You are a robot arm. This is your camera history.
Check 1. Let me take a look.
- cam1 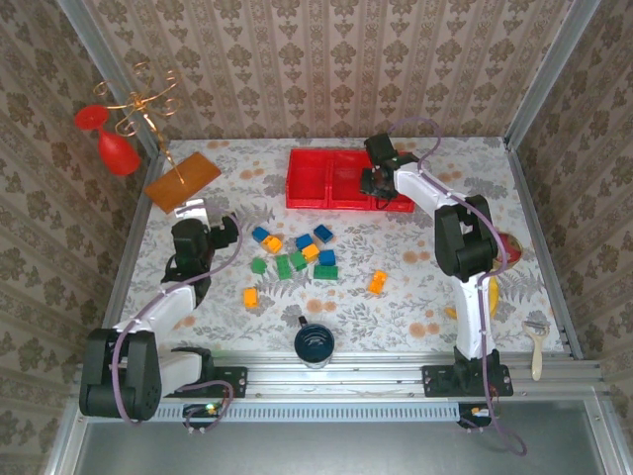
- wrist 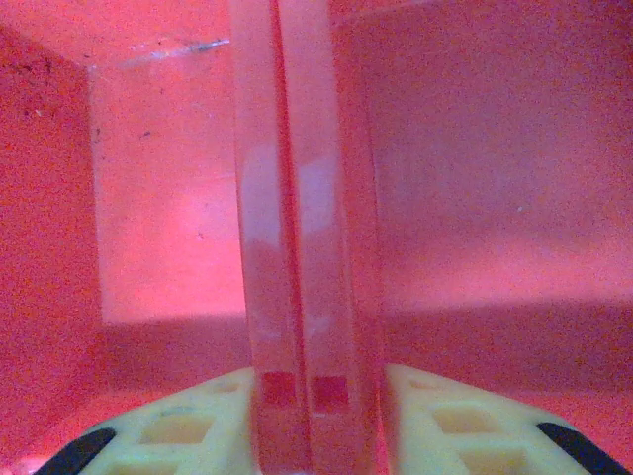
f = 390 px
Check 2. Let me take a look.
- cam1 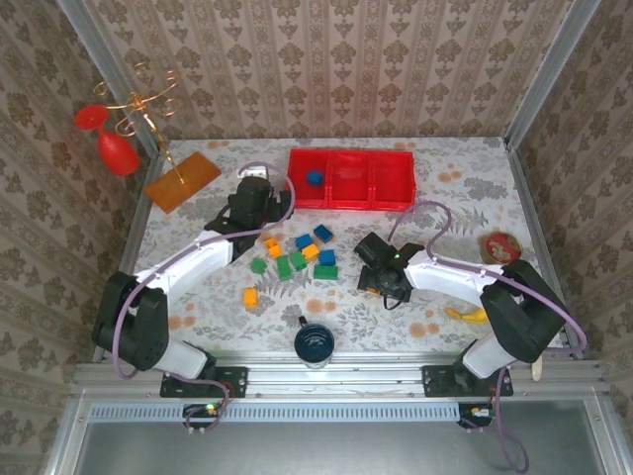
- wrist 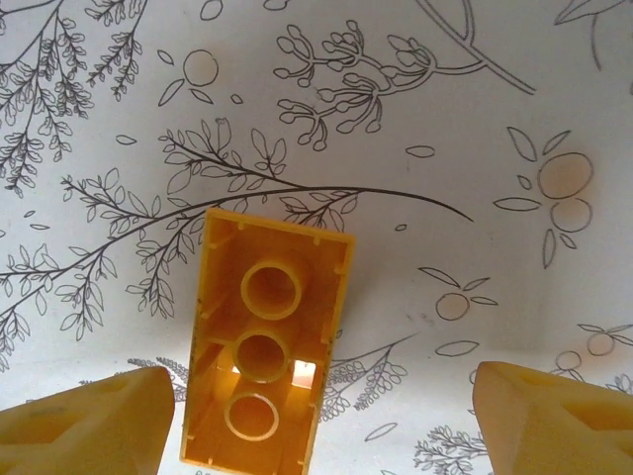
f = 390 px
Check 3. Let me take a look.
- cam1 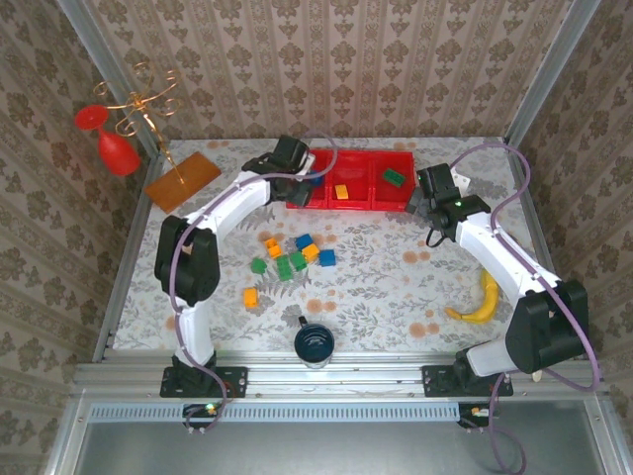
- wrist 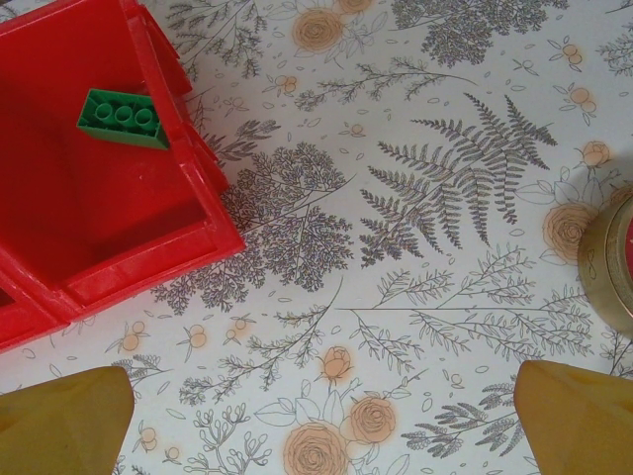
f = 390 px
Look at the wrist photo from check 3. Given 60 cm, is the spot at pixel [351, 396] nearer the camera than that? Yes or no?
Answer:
Yes.
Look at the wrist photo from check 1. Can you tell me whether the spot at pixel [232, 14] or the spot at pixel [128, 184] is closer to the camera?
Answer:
The spot at pixel [232, 14] is closer to the camera.
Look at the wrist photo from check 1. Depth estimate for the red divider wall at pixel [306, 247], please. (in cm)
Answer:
Around 7.0 cm.
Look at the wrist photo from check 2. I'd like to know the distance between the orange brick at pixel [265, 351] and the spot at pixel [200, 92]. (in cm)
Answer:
That's roughly 6.7 cm.
